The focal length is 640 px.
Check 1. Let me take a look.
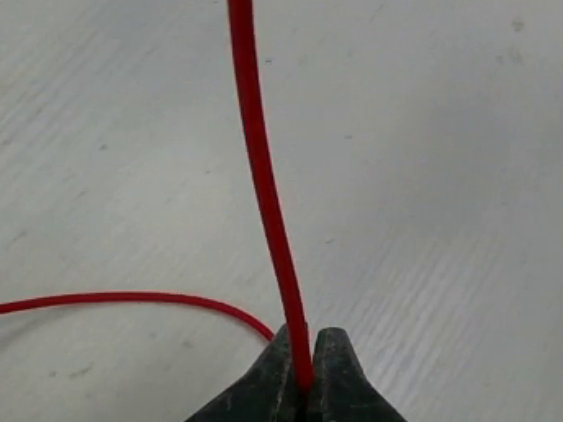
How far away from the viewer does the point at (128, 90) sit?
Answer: Roughly 232 millimeters.
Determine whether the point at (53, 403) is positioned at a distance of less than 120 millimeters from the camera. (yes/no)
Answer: No.
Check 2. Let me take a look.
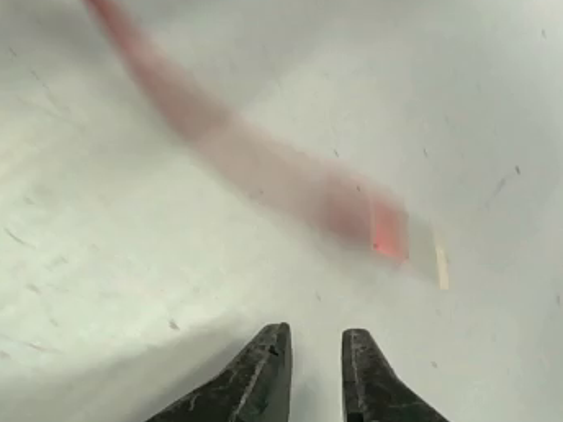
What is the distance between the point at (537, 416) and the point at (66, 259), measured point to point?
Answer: approx 170 millimeters
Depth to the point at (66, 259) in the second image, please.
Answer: It's roughly 134 millimeters from the lens.
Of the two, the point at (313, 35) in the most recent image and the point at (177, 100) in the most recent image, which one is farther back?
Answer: The point at (313, 35) in the most recent image lies farther out.
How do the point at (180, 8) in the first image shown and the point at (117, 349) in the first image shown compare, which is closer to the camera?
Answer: The point at (117, 349) in the first image shown is in front.
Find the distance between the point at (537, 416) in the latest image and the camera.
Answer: 216 millimeters, roughly.
